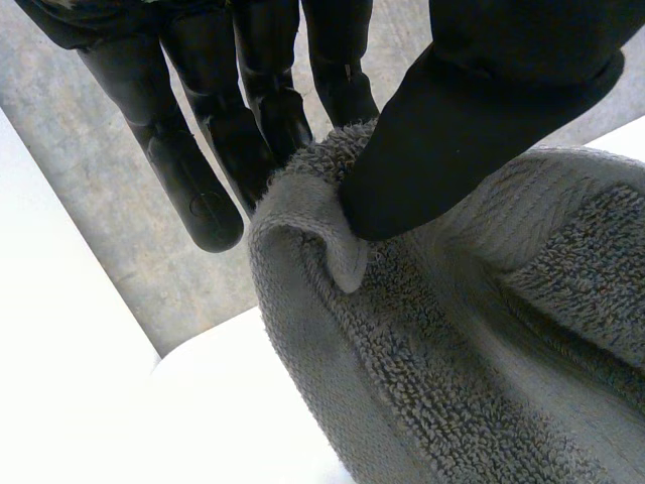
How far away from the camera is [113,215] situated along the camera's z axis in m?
0.596

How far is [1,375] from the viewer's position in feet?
1.194

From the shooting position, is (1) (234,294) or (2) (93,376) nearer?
(2) (93,376)

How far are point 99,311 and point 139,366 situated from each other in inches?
3.82

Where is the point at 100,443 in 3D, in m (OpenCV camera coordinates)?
(-0.241, 0.213, 0.423)

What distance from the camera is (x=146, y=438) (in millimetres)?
402

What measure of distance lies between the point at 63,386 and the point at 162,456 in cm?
15.3

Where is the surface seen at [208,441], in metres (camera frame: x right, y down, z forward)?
(-0.101, 0.171, 0.343)

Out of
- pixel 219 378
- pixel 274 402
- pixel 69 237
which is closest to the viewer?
pixel 274 402

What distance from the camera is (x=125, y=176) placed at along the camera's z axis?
58.7cm

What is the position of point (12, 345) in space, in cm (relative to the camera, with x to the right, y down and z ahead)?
(-30.9, 9.9, 38.9)

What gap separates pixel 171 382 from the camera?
0.510 metres

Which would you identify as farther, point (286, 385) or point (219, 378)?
point (219, 378)

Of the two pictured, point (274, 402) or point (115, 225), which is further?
point (115, 225)

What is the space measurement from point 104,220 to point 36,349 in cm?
23.8

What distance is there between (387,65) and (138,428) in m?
0.581

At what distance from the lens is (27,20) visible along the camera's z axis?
1.754 feet

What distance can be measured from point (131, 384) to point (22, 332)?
0.160 m

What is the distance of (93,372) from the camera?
0.470m

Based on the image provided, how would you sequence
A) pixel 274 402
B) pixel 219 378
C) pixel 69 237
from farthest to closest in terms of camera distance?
pixel 69 237
pixel 219 378
pixel 274 402

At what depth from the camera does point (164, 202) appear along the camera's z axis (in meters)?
0.600

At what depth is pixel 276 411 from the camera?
33.6 cm

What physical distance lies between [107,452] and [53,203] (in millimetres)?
351
